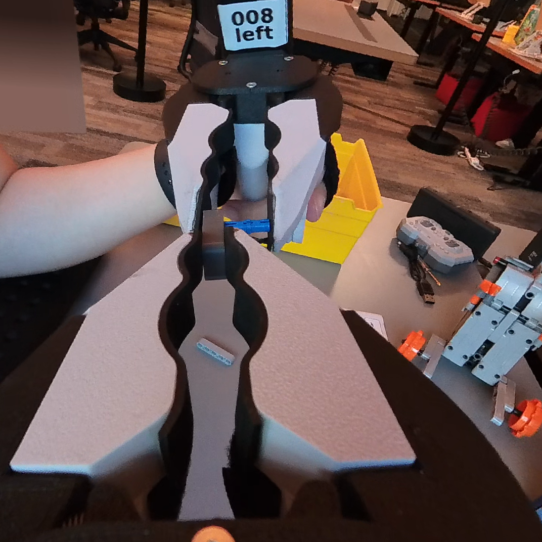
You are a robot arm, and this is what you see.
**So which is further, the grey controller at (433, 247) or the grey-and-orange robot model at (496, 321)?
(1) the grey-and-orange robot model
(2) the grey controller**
(2)

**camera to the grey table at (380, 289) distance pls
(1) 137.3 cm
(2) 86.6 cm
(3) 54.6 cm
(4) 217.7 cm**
(3)

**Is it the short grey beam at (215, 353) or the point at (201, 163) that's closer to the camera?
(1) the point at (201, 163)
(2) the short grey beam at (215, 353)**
(1)

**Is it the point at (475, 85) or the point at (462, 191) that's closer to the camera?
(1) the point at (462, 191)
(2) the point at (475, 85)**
(1)

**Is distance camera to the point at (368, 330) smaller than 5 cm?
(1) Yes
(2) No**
(2)

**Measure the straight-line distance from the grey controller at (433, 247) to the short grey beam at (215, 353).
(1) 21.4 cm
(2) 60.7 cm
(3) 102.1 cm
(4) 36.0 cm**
(4)

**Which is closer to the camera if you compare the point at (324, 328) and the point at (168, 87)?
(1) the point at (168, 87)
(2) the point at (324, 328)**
(2)

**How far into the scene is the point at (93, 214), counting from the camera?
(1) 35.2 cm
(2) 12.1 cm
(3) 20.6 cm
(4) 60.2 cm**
(1)

